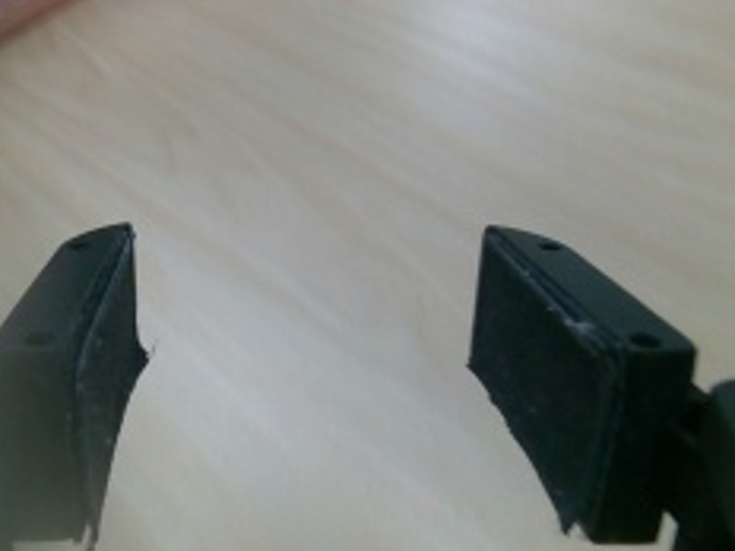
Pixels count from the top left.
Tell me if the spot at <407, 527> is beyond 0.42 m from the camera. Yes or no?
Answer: no
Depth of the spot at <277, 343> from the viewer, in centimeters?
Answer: approximately 23.3 cm
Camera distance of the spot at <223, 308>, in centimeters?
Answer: approximately 24.2 cm
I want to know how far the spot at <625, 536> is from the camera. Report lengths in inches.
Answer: approximately 3.2 in
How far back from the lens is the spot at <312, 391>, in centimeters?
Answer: approximately 22.2 cm
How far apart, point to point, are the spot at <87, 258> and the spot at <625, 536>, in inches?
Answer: approximately 2.8 in
